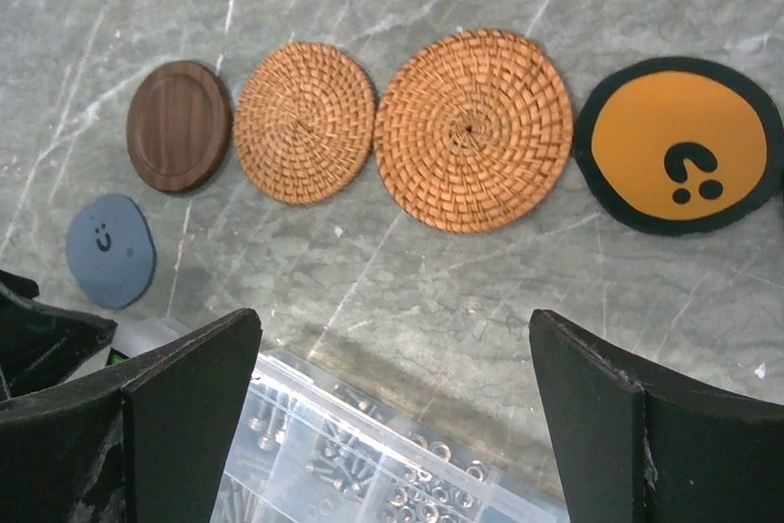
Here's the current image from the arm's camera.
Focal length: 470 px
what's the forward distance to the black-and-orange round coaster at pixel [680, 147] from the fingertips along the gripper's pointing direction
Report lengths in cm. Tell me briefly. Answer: 9.9 centimeters from the fingertips.
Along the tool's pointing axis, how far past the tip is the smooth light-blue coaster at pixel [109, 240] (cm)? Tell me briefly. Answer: The smooth light-blue coaster at pixel [109, 240]: 15.3 centimeters.
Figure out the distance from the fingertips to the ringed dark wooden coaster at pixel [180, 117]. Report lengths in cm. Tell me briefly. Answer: Around 25.4 centimeters, I'd say.
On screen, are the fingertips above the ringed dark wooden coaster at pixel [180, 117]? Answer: No.
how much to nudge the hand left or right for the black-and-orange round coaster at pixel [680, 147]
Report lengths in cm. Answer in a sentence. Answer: I'd say 13.1 centimeters right.
